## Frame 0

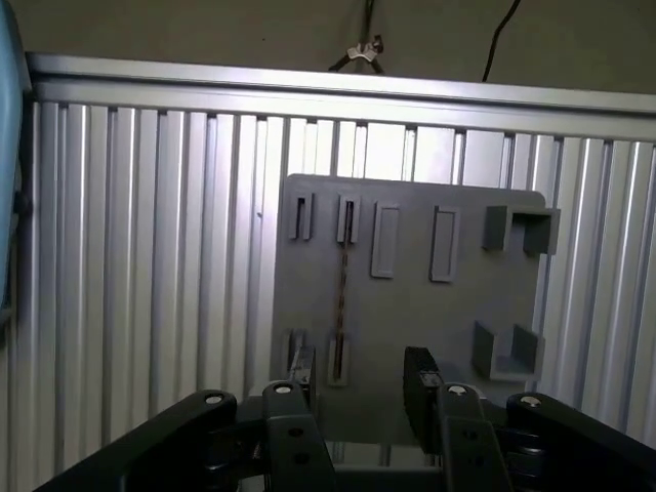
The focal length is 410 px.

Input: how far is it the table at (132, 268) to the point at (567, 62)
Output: 1163 mm
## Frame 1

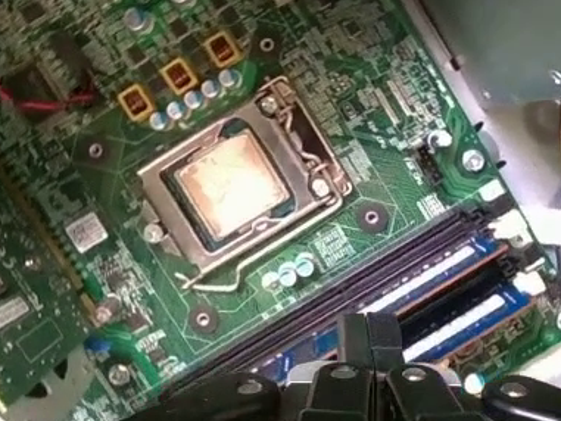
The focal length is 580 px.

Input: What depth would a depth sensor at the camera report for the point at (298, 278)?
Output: 222 mm
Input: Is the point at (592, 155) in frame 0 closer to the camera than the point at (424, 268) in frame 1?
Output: no
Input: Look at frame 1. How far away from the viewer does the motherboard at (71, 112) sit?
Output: 219 mm
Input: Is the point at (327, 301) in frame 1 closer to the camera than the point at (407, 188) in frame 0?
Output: yes
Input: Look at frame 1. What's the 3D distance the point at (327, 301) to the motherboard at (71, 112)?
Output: 118 mm
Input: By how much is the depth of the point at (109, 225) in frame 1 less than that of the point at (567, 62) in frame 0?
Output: 810 mm
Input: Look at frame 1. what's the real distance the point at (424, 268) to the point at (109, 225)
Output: 119 mm
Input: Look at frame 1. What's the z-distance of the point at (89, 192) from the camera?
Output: 223 mm
